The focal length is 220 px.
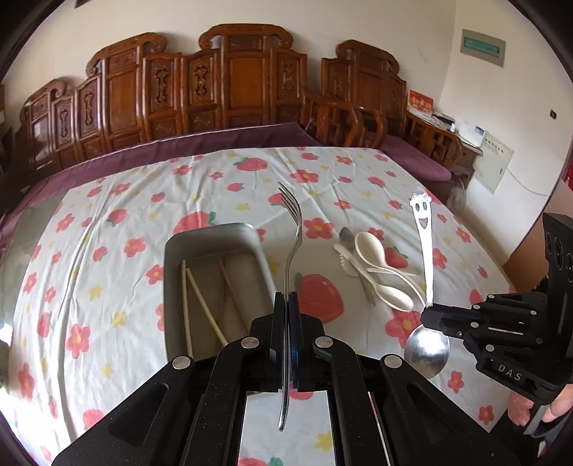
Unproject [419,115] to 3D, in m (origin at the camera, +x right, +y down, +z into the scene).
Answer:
(1.040, -0.999, 1.272)

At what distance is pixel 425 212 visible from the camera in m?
0.154

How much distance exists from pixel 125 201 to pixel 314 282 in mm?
433

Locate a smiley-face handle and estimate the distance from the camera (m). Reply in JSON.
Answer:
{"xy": [423, 237], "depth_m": 0.156}

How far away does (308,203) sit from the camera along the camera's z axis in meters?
0.430

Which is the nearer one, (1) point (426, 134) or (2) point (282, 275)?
(2) point (282, 275)

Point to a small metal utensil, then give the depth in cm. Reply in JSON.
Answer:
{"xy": [346, 235], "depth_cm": 35.7}

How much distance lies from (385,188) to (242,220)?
0.372 metres

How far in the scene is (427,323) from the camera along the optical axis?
0.150 m

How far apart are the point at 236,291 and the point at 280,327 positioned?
19.9 cm

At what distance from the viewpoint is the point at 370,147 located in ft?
2.697

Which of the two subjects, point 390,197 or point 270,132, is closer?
point 390,197

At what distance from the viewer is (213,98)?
943mm

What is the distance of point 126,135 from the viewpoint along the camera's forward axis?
2.867 ft

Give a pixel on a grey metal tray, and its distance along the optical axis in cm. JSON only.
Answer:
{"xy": [172, 251], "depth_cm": 26.1}

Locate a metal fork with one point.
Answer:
(299, 231)

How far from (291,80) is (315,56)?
0.258 m

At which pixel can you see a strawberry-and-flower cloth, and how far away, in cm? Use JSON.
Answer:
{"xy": [125, 215], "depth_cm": 36.0}

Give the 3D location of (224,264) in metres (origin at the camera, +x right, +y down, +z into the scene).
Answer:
(-0.089, 0.029, 0.305)

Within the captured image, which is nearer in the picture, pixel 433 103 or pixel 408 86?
pixel 408 86

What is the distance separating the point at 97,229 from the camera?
0.326 metres

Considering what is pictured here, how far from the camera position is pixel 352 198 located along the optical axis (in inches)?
18.05
